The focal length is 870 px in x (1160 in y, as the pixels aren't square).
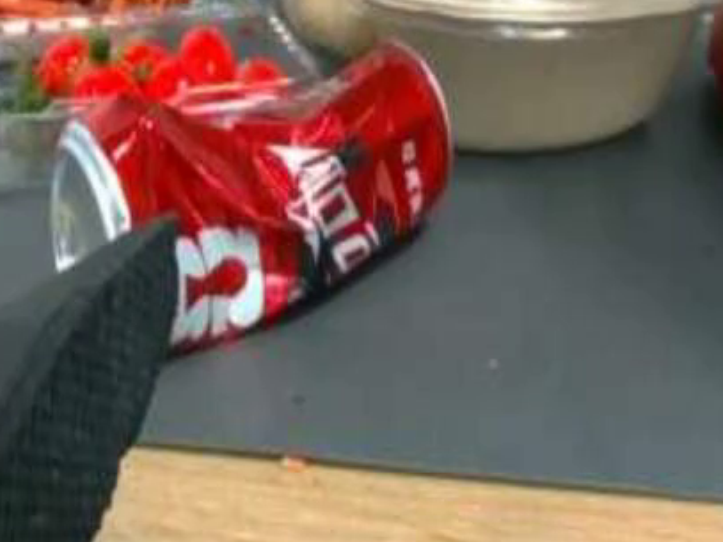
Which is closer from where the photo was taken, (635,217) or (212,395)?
(212,395)

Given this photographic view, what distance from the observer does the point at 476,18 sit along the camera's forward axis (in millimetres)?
333

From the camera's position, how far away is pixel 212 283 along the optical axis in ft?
0.912

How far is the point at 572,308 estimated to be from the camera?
0.996ft

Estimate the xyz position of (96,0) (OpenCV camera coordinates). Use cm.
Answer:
(-15.0, -11.7, 50.7)

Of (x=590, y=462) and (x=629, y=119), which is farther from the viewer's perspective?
(x=629, y=119)

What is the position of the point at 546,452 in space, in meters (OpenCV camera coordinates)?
(0.055, 0.040, 0.249)

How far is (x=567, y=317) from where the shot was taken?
11.80 inches

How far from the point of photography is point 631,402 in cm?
26.5

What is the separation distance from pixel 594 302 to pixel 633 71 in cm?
11.4

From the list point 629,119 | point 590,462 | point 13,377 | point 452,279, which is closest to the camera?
point 13,377

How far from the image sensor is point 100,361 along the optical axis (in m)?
0.106

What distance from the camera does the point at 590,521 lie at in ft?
0.751

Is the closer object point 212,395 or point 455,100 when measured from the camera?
point 212,395

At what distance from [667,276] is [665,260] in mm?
10

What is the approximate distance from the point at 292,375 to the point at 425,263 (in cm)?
7.3

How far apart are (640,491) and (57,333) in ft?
0.595

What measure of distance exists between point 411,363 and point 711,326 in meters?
0.109

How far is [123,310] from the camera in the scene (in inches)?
4.38

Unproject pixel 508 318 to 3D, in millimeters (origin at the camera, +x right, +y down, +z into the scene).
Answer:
(53, 13, 300)

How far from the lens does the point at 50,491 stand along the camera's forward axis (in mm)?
96

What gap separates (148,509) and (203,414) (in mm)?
31

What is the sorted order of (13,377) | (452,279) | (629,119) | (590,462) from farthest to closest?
(629,119) → (452,279) → (590,462) → (13,377)
